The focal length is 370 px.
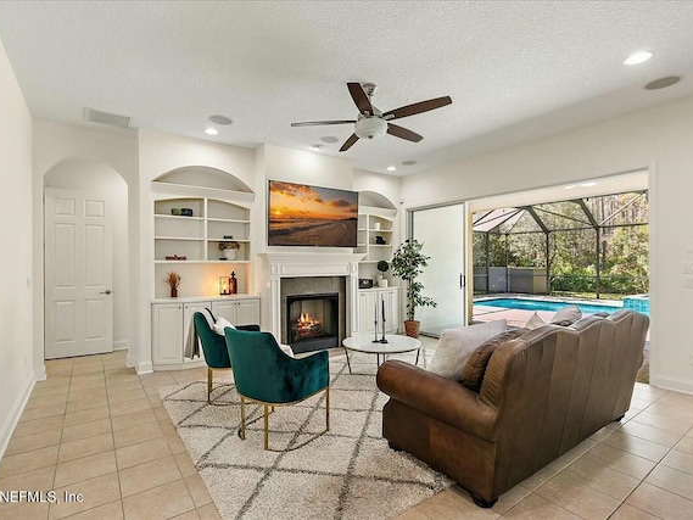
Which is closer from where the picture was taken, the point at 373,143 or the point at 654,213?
the point at 654,213

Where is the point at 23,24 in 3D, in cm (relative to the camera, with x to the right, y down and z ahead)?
(-225, -164, 253)

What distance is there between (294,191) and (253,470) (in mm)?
3744

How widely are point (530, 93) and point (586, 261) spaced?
30.8 feet

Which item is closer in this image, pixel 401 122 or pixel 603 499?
pixel 603 499

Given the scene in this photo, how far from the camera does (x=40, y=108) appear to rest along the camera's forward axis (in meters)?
3.93

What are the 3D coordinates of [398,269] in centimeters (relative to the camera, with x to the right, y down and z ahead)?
(93, 17, 664)

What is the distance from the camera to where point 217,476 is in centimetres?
227

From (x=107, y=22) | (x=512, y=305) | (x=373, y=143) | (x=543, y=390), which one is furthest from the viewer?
(x=512, y=305)

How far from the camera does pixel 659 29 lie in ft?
8.70

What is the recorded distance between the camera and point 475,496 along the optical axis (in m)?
2.04

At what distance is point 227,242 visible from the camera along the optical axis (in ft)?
17.8

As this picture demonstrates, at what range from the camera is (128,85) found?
341cm

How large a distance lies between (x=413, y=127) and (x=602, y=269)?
30.3ft

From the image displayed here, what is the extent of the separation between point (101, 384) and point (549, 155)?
6064mm

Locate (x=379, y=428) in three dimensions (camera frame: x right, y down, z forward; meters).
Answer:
(0.26, 1.34, 2.96)

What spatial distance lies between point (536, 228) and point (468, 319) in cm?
685

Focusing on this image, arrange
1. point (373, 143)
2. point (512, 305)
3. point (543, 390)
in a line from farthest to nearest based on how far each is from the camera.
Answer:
point (512, 305), point (373, 143), point (543, 390)

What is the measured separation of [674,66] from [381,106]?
8.19 feet

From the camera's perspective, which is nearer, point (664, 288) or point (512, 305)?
point (664, 288)

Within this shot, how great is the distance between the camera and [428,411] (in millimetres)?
2193

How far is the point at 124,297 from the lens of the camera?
5.73m

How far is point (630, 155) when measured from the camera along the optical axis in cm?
417
